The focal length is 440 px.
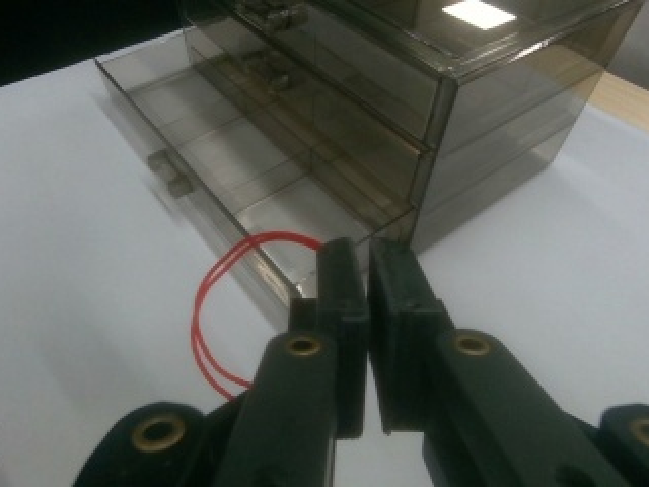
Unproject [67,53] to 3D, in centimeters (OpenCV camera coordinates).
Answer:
(-20.7, -15.3, 34.9)

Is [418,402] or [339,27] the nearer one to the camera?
[418,402]

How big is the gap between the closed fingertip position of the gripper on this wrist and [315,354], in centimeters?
4.5

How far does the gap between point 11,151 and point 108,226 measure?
0.101m

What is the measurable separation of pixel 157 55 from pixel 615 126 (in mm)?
327

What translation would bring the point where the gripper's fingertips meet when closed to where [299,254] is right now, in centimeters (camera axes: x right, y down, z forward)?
(-2.1, -0.3, 11.7)

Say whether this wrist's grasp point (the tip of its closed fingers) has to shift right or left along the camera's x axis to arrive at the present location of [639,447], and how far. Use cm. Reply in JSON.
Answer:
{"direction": "right", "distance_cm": 3.1}

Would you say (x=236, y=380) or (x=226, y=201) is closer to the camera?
(x=236, y=380)

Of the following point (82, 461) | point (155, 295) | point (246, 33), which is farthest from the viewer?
point (246, 33)

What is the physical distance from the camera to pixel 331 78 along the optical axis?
0.210 m

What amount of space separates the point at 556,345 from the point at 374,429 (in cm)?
9.4

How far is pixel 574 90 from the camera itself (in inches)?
8.71

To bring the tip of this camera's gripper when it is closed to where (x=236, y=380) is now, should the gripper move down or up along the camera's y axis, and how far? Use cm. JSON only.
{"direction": "down", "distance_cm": 5.0}

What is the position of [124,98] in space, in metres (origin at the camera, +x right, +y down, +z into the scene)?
(-0.125, -0.091, 0.273)

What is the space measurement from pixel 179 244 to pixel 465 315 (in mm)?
149

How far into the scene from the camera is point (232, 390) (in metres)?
0.185

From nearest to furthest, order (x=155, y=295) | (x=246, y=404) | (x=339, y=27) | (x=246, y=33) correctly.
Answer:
1. (x=246, y=404)
2. (x=339, y=27)
3. (x=155, y=295)
4. (x=246, y=33)

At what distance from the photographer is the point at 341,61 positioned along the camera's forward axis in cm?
20.0

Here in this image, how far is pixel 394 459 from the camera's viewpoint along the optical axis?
0.170m

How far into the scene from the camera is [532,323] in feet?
0.683

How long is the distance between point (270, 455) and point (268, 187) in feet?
0.717

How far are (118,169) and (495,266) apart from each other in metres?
0.226

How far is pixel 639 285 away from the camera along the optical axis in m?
0.224

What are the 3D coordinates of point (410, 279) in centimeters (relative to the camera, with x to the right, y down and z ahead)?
(1.7, 0.7, 8.5)

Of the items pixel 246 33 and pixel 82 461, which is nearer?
pixel 82 461

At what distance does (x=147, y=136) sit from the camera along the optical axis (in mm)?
274

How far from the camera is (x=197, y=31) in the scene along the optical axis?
0.995 ft
